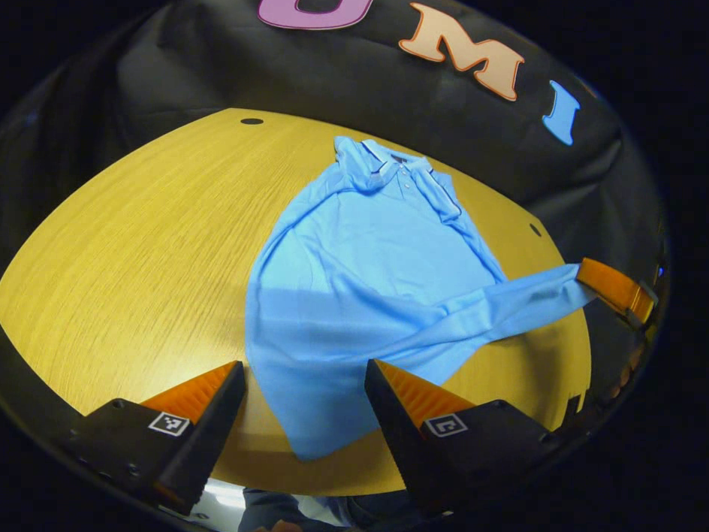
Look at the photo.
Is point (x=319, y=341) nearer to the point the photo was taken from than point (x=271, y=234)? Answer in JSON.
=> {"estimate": true}
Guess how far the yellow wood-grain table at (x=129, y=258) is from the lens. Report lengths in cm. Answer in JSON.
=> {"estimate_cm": 15.2}
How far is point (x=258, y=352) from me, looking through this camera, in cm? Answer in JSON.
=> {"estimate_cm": 15.5}
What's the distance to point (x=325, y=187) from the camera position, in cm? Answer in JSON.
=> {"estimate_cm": 29.5}
